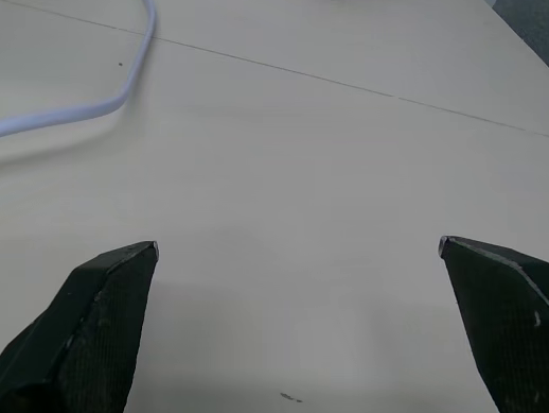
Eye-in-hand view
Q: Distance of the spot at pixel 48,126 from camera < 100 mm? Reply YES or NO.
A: NO
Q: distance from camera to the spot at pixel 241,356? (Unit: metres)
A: 0.119 m
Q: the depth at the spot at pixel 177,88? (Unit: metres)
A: 0.209 m
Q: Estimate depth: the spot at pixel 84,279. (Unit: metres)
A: 0.071 m
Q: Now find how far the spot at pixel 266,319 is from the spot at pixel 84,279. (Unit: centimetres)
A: 7.0 cm
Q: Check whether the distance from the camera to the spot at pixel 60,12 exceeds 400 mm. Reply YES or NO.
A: NO
